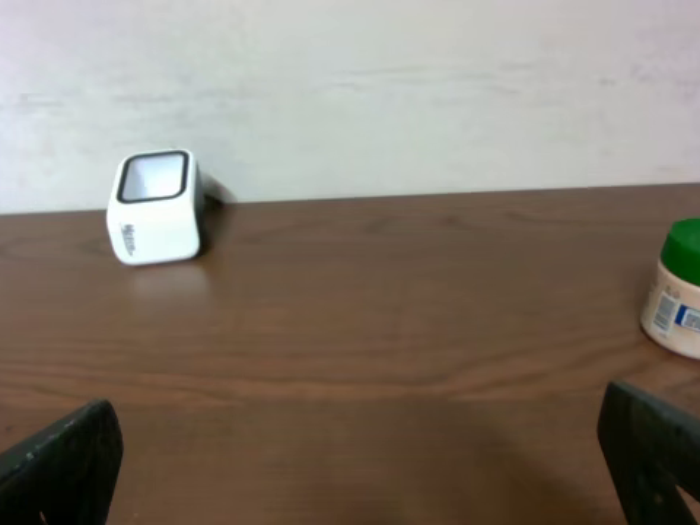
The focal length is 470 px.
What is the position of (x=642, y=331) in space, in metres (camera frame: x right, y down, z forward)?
(0.228, 0.054, 0.367)

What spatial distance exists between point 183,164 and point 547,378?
43.0 cm

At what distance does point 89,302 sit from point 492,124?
485mm

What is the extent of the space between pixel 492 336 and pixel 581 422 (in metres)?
0.094

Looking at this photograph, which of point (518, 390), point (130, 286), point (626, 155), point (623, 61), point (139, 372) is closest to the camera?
point (518, 390)

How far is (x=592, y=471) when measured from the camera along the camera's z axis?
0.879ft

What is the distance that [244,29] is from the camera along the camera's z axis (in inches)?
20.88

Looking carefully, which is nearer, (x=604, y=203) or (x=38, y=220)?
(x=604, y=203)

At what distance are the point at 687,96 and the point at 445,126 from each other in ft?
0.932

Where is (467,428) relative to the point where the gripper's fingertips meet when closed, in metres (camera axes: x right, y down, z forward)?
(0.074, 0.070, 0.204)

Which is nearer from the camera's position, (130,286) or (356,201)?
(130,286)

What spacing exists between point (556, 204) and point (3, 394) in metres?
0.577

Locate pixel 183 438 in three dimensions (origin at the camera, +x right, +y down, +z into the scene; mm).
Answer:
(-107, 113, 304)

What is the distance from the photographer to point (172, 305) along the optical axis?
432mm

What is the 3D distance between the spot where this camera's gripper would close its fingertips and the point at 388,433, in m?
0.218

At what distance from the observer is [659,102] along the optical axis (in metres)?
0.556

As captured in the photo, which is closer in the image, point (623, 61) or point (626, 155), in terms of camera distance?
point (623, 61)

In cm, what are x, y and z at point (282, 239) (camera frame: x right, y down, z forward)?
(-7.6, -2.5, 53.4)

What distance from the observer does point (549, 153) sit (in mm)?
592

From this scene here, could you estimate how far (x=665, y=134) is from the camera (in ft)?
1.889

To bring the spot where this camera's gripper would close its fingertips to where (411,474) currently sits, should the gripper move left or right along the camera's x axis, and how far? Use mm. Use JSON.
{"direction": "right", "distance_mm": 36}

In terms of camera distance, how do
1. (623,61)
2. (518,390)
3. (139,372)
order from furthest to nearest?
1. (623,61)
2. (139,372)
3. (518,390)

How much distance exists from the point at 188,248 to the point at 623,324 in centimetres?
41.2

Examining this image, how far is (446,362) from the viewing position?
1.149 ft

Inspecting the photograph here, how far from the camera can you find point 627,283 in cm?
42.4

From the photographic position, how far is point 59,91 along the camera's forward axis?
57.1cm

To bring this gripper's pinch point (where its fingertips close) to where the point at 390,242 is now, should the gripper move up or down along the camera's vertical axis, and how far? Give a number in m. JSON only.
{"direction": "up", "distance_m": 0.056}
